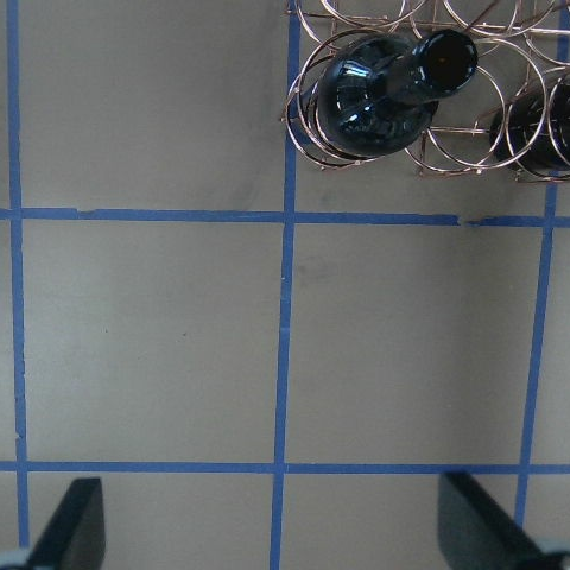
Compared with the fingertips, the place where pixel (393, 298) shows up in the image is higher.
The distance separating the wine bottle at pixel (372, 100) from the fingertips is 22.4 centimeters.
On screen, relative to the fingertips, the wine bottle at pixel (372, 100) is higher.
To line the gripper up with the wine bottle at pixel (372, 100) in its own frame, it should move 6.8 centimeters to the right and 14.6 centimeters up.
